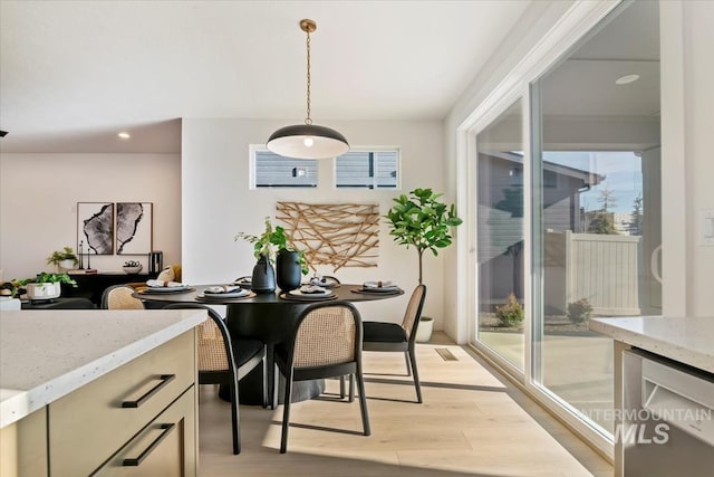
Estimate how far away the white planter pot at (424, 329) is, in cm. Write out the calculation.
Endpoints: (427, 316), (421, 342)
True span ≈ 30.1 cm
Span in the image = √((427 - 421)² + (342 - 316)²) = 27 px
Focal length ≈ 370 px
Depth = focal length · true span / span in the image = 370 · 30.1 / 27 = 412.5 cm
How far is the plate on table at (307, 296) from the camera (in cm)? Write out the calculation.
Endpoints: (279, 295), (336, 296)
True span ≈ 32.5 cm
Span in the image = √((336 - 279)² + (296 - 295)²) = 57 px
Depth = focal length · true span / span in the image = 370 · 32.5 / 57 = 211.0 cm
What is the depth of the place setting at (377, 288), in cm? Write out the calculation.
Endpoints: (351, 290), (403, 290)
True span ≈ 34.7 cm
Span in the image = 403 - 351 = 52 px
Depth = focal length · true span / span in the image = 370 · 34.7 / 52 = 246.9 cm
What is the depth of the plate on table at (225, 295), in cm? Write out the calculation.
Endpoints: (199, 295), (251, 294)
True span ≈ 30.1 cm
Span in the image = √((251 - 199)² + (295 - 294)²) = 52 px
Depth = focal length · true span / span in the image = 370 · 30.1 / 52 = 214.2 cm
